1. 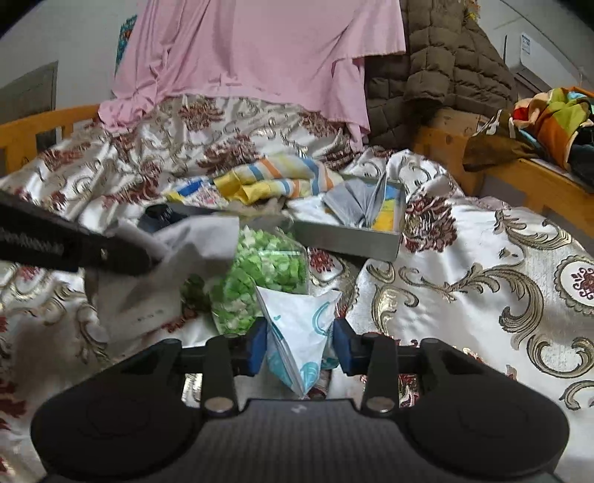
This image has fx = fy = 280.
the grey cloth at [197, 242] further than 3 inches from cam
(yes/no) yes
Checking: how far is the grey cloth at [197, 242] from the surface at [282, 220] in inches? 5.7
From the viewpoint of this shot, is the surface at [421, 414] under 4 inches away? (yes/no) yes
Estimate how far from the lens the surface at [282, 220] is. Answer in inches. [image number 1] 12.0
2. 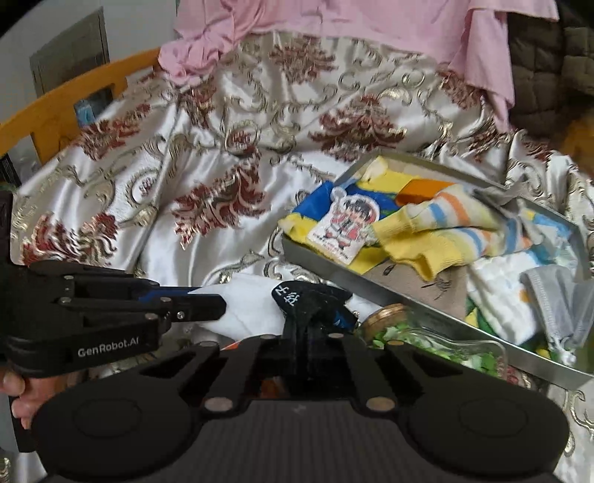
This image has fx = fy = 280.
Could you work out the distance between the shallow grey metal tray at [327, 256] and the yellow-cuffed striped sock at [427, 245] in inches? 3.7
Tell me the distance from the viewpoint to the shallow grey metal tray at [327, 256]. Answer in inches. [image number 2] 10.1
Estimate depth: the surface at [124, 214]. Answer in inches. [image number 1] 14.4
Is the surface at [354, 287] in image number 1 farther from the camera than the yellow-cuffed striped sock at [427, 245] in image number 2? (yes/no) yes
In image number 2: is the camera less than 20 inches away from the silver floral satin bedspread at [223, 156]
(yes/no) yes
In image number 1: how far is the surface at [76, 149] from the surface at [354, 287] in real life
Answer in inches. 28.3
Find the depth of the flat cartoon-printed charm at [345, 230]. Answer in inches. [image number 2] 11.2
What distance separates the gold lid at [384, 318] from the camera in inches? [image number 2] 7.8
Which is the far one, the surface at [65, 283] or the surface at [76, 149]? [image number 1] surface at [76, 149]
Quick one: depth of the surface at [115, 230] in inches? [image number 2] 10.1
